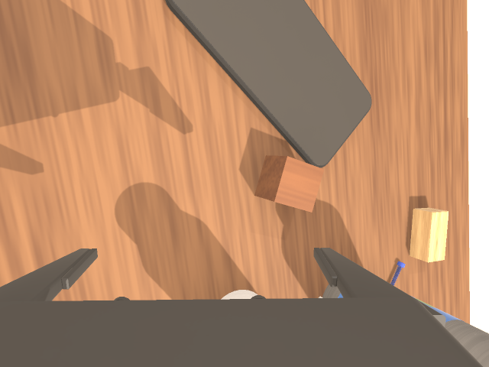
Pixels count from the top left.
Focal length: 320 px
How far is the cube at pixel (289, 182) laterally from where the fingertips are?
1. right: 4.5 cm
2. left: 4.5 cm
1
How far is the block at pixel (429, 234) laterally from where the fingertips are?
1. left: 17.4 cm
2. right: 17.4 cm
2
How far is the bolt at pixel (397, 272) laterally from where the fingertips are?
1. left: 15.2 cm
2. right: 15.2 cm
2
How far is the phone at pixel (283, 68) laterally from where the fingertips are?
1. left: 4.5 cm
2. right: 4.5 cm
2
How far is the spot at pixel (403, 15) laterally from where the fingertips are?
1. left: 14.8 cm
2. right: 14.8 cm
2
